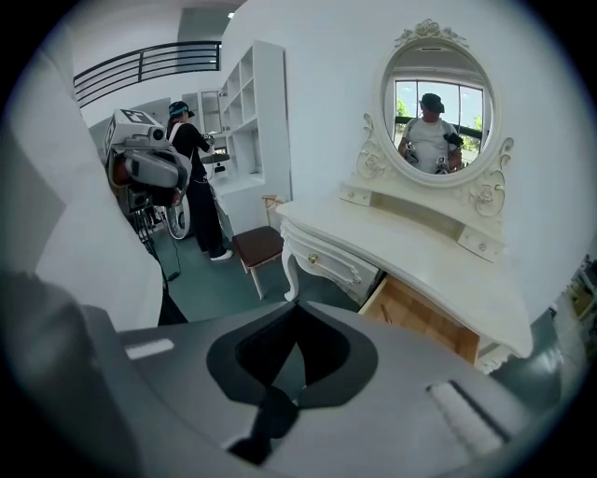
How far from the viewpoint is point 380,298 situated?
0.389m

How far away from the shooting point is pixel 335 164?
0.811 meters

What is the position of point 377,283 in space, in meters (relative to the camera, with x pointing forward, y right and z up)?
(0.373, 0.228, -0.137)

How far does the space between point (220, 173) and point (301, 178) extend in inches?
59.56

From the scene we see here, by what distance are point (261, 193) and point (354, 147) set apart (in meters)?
0.771

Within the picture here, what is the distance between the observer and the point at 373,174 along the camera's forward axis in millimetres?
625

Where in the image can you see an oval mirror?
(437, 104)

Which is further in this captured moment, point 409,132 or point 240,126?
point 240,126

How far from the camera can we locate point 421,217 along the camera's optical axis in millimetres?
525

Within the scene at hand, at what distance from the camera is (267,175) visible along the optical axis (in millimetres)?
1088

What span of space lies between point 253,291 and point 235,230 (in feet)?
1.815

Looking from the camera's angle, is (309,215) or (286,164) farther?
(286,164)

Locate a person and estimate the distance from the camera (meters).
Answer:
[195,180], 1.082 meters

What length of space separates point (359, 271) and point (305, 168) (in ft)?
3.029

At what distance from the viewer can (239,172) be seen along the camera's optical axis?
151.3 cm

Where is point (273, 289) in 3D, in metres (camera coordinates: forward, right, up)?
(1.177, -0.225, -0.464)

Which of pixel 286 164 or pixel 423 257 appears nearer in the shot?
pixel 423 257

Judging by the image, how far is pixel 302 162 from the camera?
3.440 ft

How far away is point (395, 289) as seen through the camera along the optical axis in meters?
0.407
